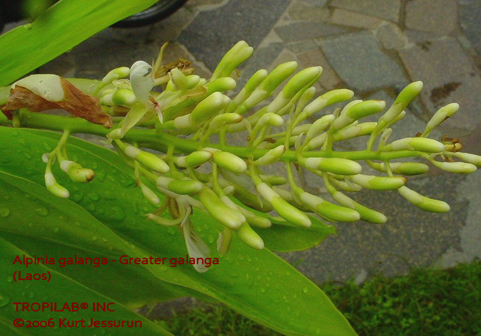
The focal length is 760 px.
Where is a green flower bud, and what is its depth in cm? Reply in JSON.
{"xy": [329, 208], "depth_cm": 24.4}
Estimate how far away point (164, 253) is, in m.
0.293
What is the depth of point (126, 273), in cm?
31.4
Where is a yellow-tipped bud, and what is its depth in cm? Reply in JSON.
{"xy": [283, 206], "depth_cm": 24.5}
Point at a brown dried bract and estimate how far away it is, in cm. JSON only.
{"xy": [67, 104], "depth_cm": 23.4}
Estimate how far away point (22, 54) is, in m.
0.259
